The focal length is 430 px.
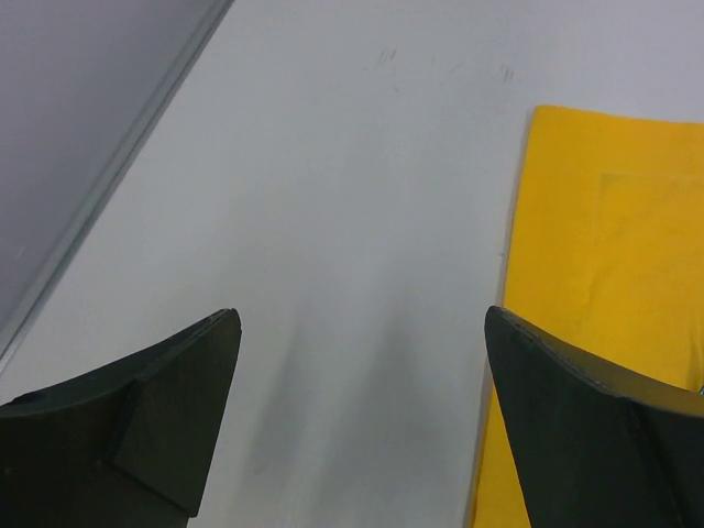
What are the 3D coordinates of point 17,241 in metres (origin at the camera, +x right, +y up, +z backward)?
(-0.250, 0.017, -0.312)

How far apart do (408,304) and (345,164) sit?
10.8cm

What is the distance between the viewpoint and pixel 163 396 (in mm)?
94

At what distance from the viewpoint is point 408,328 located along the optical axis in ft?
0.745

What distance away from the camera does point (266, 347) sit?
0.235 metres

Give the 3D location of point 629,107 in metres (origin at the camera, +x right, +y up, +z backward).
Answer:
(0.175, 0.101, -0.273)

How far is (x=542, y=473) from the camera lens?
4.00 inches

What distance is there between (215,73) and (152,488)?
1.128 feet

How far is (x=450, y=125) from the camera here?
288 mm

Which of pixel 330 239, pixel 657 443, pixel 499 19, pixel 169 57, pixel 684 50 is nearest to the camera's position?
pixel 657 443

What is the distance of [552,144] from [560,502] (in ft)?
0.750

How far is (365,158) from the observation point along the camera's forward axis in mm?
285

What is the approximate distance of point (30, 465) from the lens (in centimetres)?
5.8

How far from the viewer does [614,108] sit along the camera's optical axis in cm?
27.4

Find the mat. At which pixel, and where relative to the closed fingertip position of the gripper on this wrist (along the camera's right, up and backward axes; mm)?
(616, 220), offset (143, 44, -87)

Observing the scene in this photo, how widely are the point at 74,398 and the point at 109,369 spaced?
21 mm

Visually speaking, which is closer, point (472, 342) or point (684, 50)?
point (472, 342)

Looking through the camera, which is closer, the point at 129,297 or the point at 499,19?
the point at 129,297
